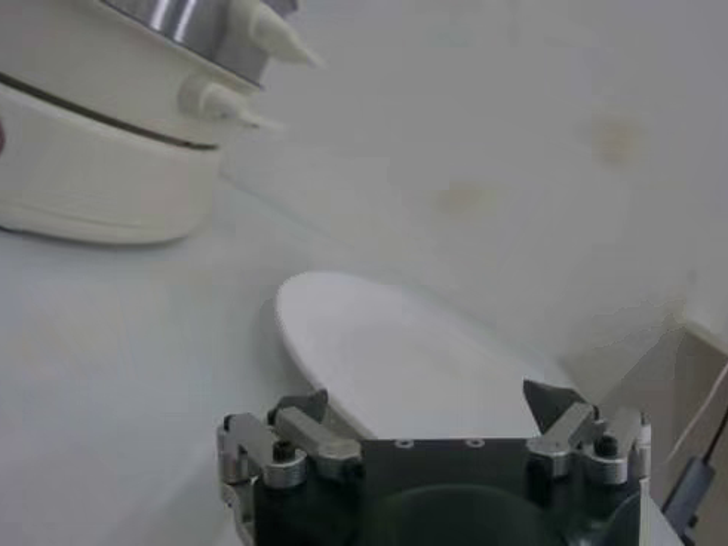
The camera's distance to the point at (122, 195) comes out to 342 mm.
The camera sees the point at (77, 426) at a depth of 213 mm.
The point at (555, 40) appears at a camera distance of 657 mm.
